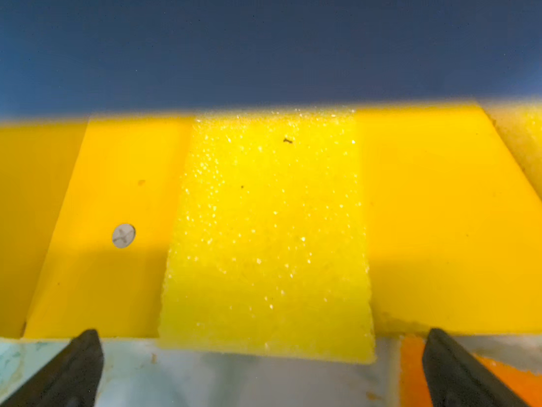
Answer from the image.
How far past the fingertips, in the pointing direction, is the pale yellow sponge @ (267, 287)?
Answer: 1.6 centimeters
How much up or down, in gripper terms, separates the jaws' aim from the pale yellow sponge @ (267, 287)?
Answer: up: 0.4 centimeters
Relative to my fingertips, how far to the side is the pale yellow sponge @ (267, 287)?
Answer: right: 0.4 centimeters
